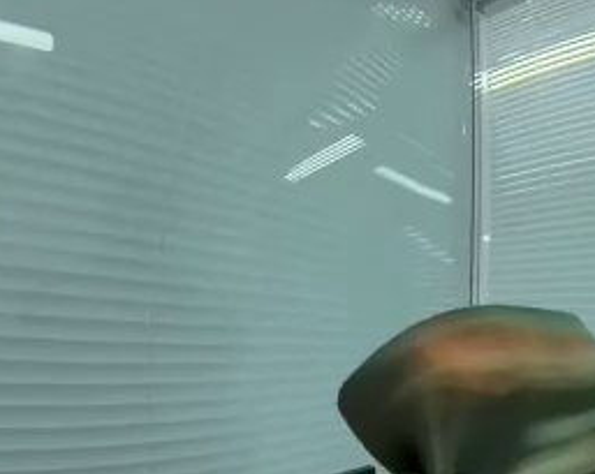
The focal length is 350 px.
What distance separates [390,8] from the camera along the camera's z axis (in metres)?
0.713

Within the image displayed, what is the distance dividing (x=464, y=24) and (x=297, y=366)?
1.020m

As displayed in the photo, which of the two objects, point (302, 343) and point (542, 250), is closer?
point (302, 343)

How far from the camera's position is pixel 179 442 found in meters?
0.381

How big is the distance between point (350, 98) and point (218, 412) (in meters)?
0.530

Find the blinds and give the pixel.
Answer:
(98, 179)

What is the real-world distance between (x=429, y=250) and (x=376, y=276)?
155 mm

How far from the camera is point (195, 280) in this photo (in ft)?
1.422

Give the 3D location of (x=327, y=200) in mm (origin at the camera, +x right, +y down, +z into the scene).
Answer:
(45, -57, 552)

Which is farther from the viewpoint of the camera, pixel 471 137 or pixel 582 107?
pixel 471 137

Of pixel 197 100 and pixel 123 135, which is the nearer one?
pixel 123 135

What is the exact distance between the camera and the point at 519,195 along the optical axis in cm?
68.0

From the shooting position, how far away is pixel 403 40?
722mm

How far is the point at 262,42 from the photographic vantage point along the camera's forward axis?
21.11 inches

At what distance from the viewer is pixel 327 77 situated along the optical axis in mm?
590

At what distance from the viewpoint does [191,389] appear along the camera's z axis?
402mm

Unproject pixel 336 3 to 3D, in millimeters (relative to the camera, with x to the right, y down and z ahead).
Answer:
(47, -442, 631)

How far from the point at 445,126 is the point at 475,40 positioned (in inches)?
15.22
